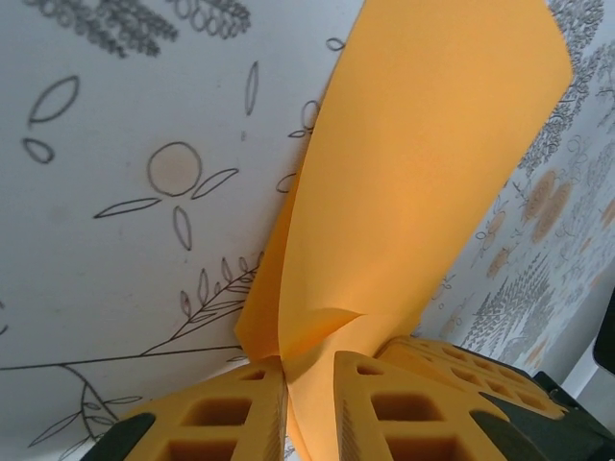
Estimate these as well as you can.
The range from the camera to the point at (295, 372) is 0.109 meters.
The camera sees the point at (349, 34) at a depth of 0.071 meters.
From the viewpoint of this photo, the point at (112, 60) is 0.049 meters away.
